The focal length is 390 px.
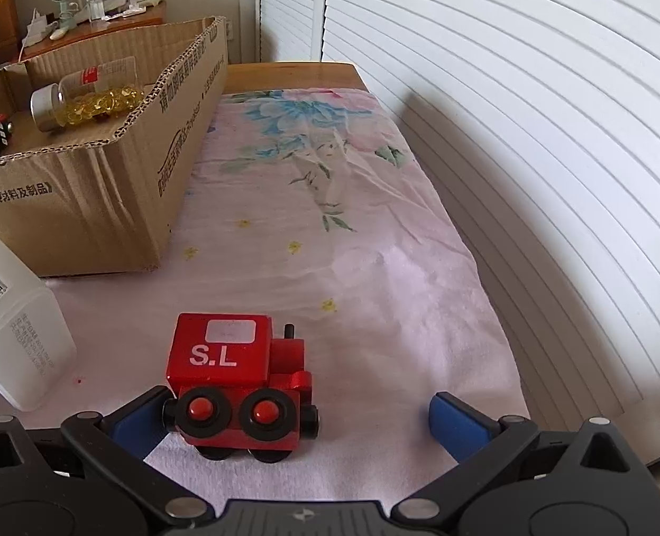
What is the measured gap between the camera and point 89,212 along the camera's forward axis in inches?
5.66

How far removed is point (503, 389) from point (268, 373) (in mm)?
103

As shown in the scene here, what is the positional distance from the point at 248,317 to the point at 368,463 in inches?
2.74

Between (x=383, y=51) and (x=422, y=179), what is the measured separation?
34.6 cm

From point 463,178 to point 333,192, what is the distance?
238mm

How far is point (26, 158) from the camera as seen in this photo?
11.9 centimetres

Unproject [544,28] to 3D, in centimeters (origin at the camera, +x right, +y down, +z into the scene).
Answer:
(17.7, -20.0, 24.3)

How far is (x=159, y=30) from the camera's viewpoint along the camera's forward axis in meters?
0.289

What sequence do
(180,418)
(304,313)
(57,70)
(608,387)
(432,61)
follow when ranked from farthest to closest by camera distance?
(432,61) > (57,70) > (608,387) > (304,313) > (180,418)

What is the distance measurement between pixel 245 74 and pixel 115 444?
38.2cm

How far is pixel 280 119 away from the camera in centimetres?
29.3

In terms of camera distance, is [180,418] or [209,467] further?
[209,467]

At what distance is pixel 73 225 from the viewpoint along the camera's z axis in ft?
0.485

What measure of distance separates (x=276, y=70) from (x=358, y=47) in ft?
0.823

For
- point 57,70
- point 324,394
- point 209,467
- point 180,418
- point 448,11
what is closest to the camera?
point 180,418

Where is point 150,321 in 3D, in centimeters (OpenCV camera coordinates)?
(-8.2, 2.4, 16.7)

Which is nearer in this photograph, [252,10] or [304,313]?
[304,313]

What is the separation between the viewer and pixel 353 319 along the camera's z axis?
0.173 metres

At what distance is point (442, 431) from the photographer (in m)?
0.127

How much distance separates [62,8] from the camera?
82.7cm

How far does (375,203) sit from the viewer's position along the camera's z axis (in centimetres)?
22.4

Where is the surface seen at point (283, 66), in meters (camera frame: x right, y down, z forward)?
(-0.047, -0.219, 0.386)

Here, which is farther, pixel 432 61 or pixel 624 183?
pixel 432 61
